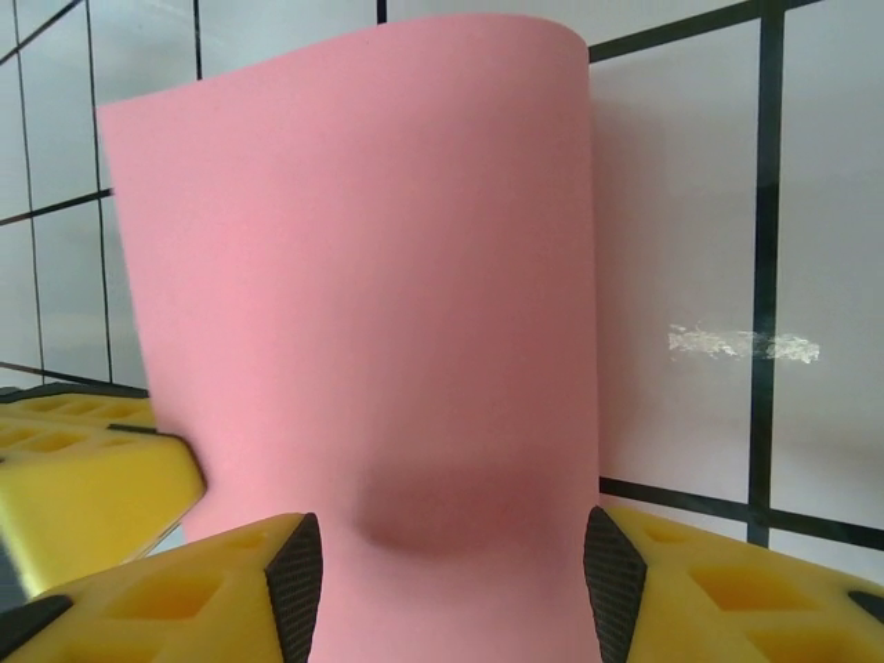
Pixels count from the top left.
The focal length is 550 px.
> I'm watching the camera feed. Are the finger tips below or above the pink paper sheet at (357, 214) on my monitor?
In the picture, the finger tips are below the pink paper sheet at (357, 214).
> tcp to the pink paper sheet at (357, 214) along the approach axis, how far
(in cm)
Still 2.6 centimetres.
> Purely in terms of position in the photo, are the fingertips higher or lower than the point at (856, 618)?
The fingertips are higher in the photo.
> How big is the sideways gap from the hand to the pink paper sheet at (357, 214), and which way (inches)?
About 0.7 inches to the left.
